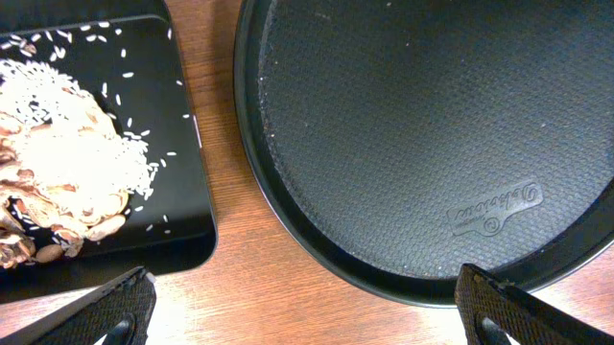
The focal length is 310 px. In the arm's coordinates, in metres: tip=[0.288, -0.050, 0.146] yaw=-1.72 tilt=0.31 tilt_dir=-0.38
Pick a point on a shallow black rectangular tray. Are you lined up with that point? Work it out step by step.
Shallow black rectangular tray: pixel (158, 249)
Going straight down, the gripper lands at: (291, 186)
Offset right in the image ~ -0.104 m
Offset up in the image ~ -0.049 m
Image right, in the arm's axes = (cos(yaw), sin(yaw)) = (cos(-1.72), sin(-1.72)) = (-0.149, -0.989)
Image up, in the arm's axes = (-sin(yaw), cos(yaw)) = (0.989, -0.149)
Move = offset right * image right + offset up * image up = -0.104 * (-0.149, -0.989) + (-0.049) * (0.989, -0.149) = (-0.033, 0.110) m
New position = tip + move = (0.288, -0.050) + (-0.033, 0.110) = (0.255, 0.060) m
Distance to move = sqrt((-0.033)**2 + 0.110**2) = 0.115 m
Lined up (within 0.02 m)? 0.115 >= 0.02, so no
